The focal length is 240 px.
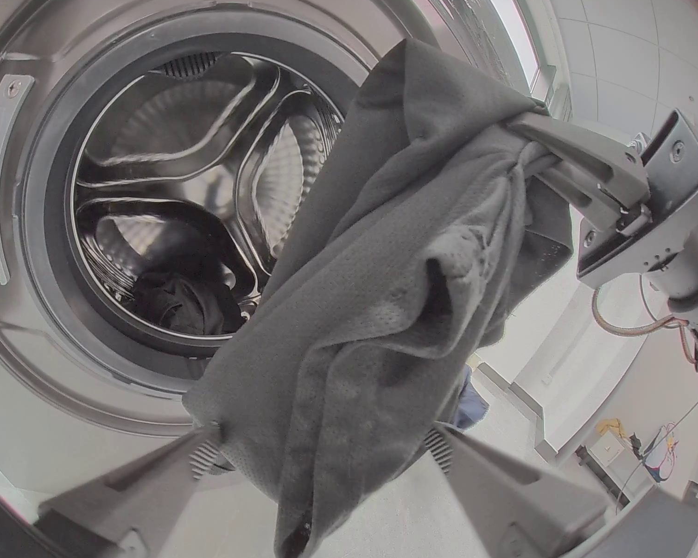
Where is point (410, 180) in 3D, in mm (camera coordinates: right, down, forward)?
(24, -39, 92)

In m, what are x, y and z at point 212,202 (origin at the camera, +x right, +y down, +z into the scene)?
(-0.231, -0.139, 0.370)

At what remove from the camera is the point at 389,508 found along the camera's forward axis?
452 millimetres

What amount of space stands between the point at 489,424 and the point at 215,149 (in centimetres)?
172.8

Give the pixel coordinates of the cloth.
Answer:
(391,302)

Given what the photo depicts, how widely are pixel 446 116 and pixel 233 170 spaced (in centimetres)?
38.3

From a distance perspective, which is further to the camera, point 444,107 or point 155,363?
point 155,363

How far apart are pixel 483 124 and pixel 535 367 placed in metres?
2.70

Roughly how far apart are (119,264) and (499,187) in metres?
0.51

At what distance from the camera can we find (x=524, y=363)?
6.005 ft

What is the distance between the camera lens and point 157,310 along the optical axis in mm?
259

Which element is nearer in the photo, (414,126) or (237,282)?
(414,126)

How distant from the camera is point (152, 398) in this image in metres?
0.16

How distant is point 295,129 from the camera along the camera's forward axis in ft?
1.36

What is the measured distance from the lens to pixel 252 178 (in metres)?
0.39

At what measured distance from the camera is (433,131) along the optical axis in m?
0.09

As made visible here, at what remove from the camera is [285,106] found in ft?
1.26

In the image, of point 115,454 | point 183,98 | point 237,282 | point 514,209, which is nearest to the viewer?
point 514,209
